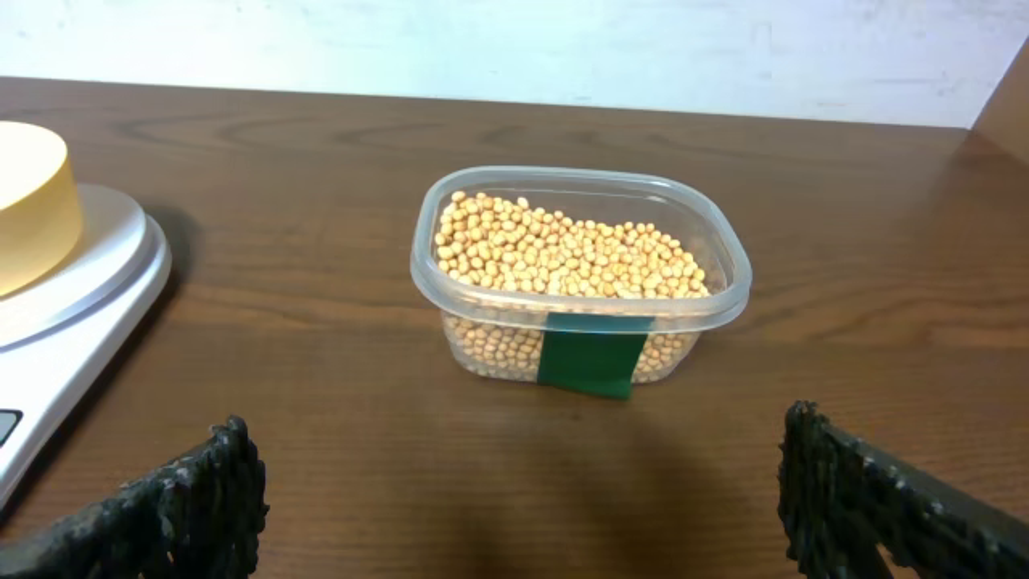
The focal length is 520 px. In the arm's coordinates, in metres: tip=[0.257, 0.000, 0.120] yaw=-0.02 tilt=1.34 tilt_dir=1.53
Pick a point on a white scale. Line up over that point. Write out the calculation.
White scale: pixel (69, 319)
Going straight down, the gripper lands: below the picture
Error right in the picture ≈ -0.210 m
Error up in the picture ≈ 0.135 m
Picture right, in the arm's axes = (cos(yaw), sin(yaw)) = (cos(-0.02), sin(-0.02)) = (1.000, -0.020)
Picture up, in the arm's axes = (-sin(yaw), cos(yaw)) = (0.020, 1.000)
Move = error right × picture right + error up × picture up = -0.210 × (1.000, -0.020) + 0.135 × (0.020, 1.000) = (-0.207, 0.139) m
Goal = tip + move = (0.257, 0.000) + (-0.207, 0.139) = (0.050, 0.139) m
Distance to move = √((-0.207)² + 0.139²) = 0.249 m
Lined up before the move (within 0.02 m)? 0.249 ≥ 0.02, so no
